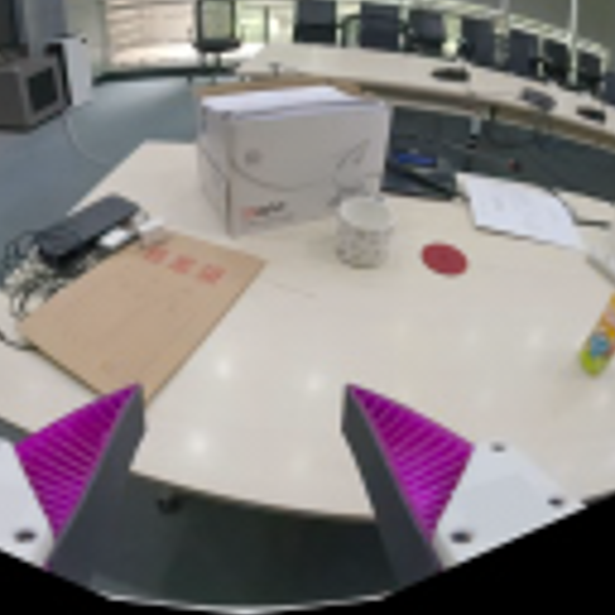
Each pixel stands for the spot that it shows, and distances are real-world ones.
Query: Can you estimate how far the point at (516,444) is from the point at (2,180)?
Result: About 3231 millimetres, straight-line.
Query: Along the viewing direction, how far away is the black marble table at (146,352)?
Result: This image doesn't seem to have a black marble table in it.
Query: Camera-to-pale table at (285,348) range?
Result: About 564 millimetres.
